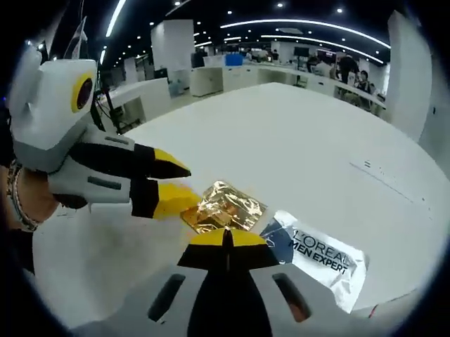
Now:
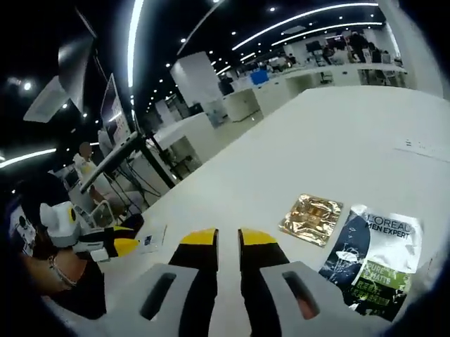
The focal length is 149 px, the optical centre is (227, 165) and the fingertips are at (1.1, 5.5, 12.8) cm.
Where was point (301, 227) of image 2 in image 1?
[205, 222]
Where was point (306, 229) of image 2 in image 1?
[211, 226]
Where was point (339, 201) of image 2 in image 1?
[263, 202]
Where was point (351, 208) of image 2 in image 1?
[276, 215]
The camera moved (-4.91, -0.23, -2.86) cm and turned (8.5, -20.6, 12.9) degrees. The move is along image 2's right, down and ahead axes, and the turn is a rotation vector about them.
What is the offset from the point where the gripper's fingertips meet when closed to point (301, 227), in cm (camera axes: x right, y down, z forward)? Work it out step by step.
In image 1: (205, 222)
Lens distortion: too large to triangulate
Depth by eye: about 15.4 cm
Right of the camera: about 9.1 cm
Down from the camera: about 7.6 cm
Offset = (right, down, depth) - fingertips = (9.1, 7.6, 15.4) - (1.1, 5.5, 12.8) = (8.0, 2.1, 2.6) cm
If I closed now, would that point be between the fingertips? no
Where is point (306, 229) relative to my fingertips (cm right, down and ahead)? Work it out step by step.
In image 1: (211, 226)
Lens distortion: too large to triangulate
Depth by eye: about 14.9 cm
Right of the camera: about 9.4 cm
Down from the camera: about 7.7 cm
Offset = (right, down, depth) - fingertips = (9.4, 7.7, 14.9) - (1.1, 5.5, 12.8) = (8.3, 2.2, 2.1) cm
If I closed now, would that point be between the fingertips? no
